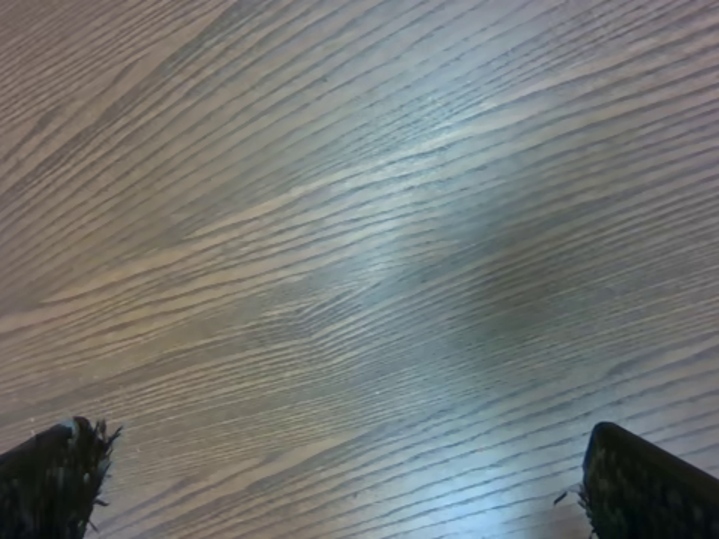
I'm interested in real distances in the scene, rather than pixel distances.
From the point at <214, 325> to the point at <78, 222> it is 5.0 inches.
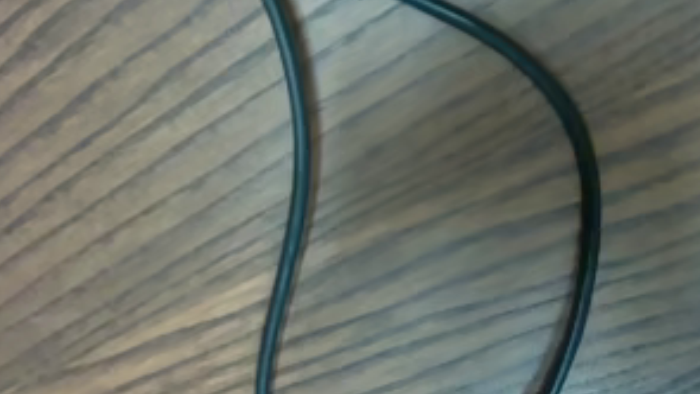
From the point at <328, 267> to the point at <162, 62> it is 2.8 inches.
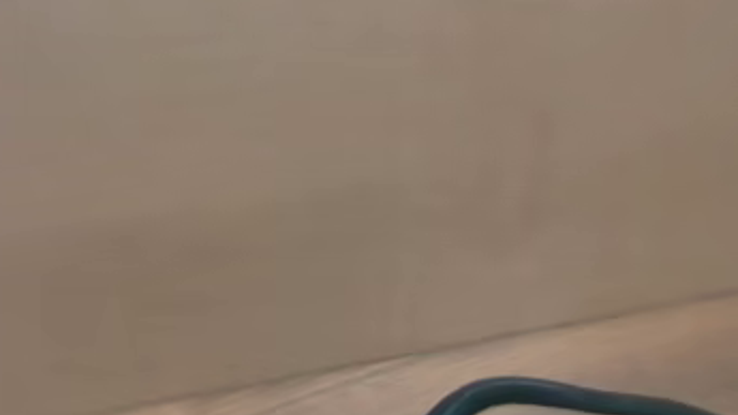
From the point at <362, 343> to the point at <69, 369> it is 11.5 inches.
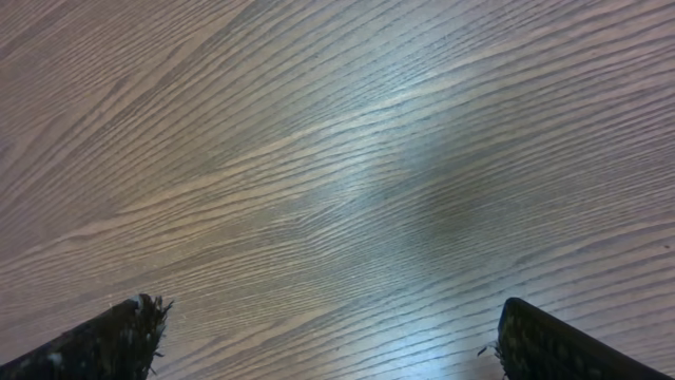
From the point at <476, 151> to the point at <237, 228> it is 9.0 inches.
